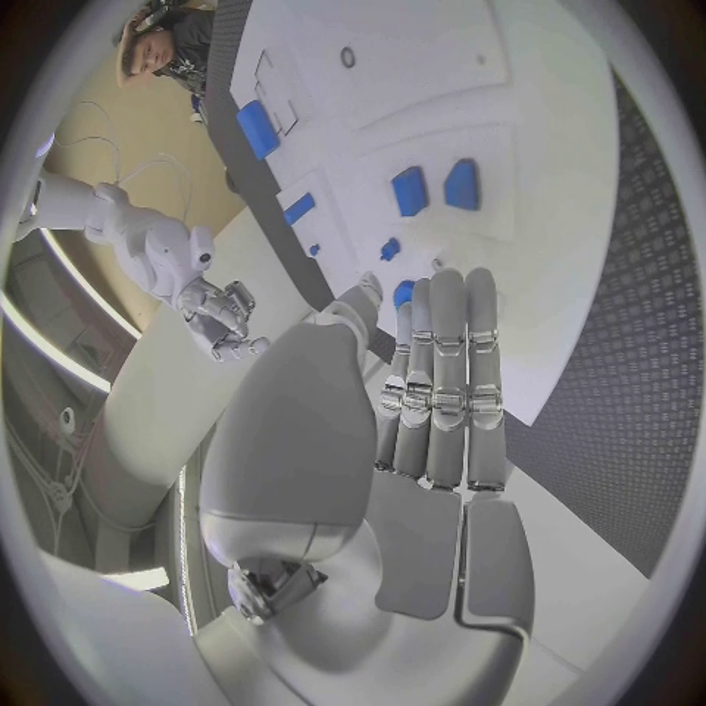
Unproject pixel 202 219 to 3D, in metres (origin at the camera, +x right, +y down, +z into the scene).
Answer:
(-1.160, -0.813, 1.112)

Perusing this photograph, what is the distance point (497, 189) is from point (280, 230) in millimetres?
481

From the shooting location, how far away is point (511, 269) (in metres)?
0.104

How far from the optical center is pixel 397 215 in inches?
5.82

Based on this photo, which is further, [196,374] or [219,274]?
[219,274]

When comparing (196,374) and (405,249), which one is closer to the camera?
(405,249)

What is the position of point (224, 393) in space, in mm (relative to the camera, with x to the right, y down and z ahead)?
(-877, 203, 1152)

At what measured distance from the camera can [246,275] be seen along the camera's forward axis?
1351mm

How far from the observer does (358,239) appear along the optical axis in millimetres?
214

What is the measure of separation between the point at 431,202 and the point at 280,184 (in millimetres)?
265

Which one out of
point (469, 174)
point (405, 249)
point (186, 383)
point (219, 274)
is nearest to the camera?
point (469, 174)

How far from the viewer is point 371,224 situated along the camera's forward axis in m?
0.181

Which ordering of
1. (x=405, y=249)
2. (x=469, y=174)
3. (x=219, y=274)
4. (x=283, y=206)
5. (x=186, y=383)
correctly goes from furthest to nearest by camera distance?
(x=219, y=274) > (x=186, y=383) > (x=283, y=206) > (x=405, y=249) > (x=469, y=174)

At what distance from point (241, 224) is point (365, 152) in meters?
1.652

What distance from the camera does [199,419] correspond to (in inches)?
41.97

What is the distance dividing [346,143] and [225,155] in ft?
1.677

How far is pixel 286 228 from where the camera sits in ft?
1.310

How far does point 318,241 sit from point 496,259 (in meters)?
0.243

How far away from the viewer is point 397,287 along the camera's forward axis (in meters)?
0.209

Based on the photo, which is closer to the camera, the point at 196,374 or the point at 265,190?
the point at 265,190

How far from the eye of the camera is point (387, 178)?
0.128 metres

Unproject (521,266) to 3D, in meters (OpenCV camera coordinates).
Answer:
(0.104, -0.044, 0.097)

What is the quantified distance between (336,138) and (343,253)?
133 millimetres
